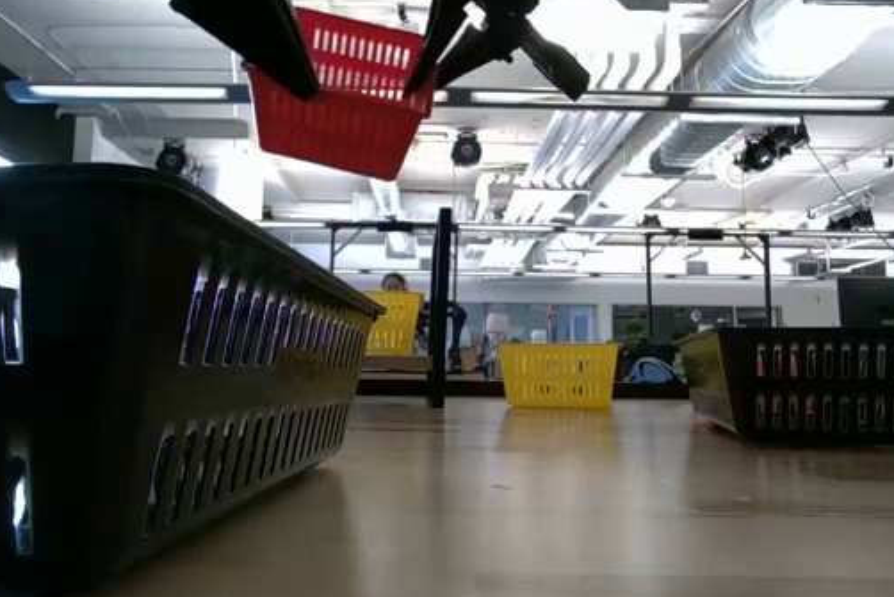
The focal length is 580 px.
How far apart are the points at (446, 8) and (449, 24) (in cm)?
1.0
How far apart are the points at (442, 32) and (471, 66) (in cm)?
3.0
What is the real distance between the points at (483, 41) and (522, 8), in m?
0.032
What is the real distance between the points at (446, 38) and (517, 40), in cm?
5.4
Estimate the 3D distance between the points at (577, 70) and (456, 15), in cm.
9.3
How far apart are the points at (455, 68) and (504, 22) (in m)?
0.048
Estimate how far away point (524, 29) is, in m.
0.395
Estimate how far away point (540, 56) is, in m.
0.419
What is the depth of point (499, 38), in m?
0.399
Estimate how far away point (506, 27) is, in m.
0.400
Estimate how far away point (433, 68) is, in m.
0.418
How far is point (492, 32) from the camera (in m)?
0.396
